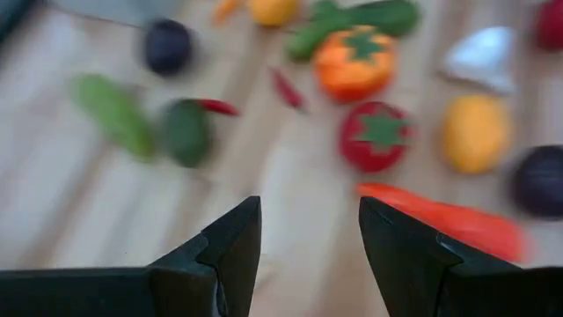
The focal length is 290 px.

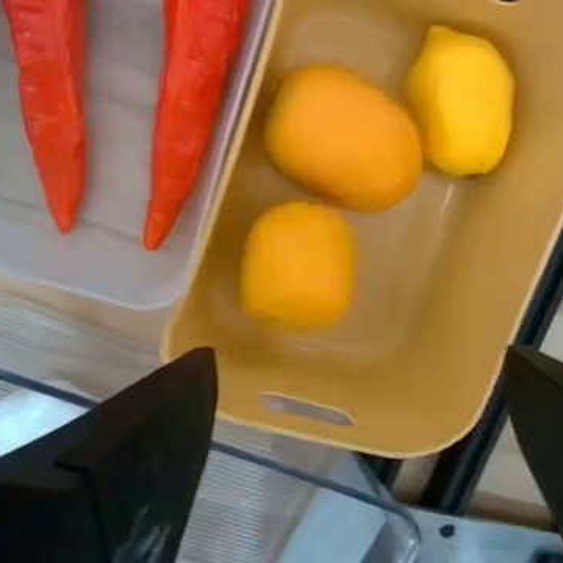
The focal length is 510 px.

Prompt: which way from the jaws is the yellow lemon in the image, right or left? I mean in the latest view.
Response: right

